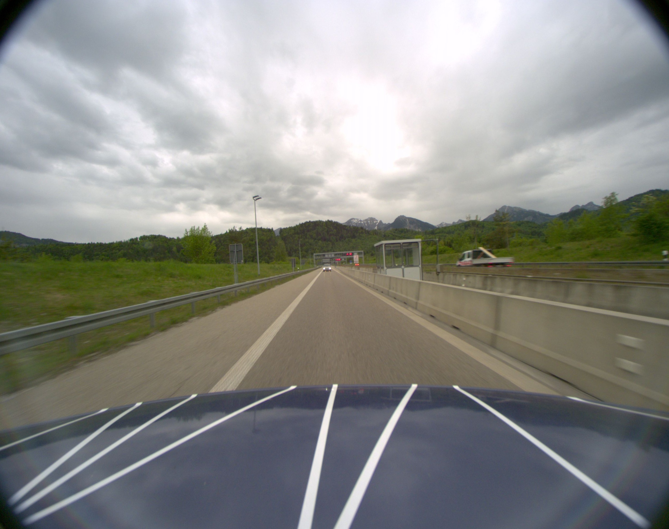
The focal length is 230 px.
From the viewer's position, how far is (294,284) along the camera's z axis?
20.3 meters

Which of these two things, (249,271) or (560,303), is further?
(249,271)

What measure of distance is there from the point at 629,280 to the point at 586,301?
135 cm

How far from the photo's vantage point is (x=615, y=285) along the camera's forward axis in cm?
582

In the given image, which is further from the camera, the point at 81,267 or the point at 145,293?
the point at 81,267

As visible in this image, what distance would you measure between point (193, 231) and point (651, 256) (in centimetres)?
4888

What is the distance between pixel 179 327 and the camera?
6784mm

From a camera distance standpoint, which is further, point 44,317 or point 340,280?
point 340,280

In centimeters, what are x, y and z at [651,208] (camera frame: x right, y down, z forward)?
(2733, -509, 2033)

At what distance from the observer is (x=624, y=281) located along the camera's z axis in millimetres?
6209

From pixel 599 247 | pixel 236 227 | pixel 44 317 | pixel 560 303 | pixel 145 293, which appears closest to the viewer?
pixel 560 303

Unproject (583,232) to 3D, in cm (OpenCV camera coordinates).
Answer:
(3344, -464, 3168)

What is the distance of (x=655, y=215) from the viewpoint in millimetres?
21790

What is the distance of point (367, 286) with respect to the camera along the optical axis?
16.4 metres

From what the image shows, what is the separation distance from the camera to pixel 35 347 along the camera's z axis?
366 centimetres

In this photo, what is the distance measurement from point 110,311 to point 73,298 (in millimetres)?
1582

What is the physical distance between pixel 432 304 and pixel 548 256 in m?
31.7

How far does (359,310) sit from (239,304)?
5871 millimetres

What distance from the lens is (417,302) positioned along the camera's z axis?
7383mm

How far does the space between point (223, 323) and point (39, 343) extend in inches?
146

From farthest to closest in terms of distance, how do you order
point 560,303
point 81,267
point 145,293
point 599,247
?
1. point 599,247
2. point 81,267
3. point 145,293
4. point 560,303

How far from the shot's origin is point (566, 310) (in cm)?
646

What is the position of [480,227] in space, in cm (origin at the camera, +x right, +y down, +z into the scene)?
(2670, -722, 4317)
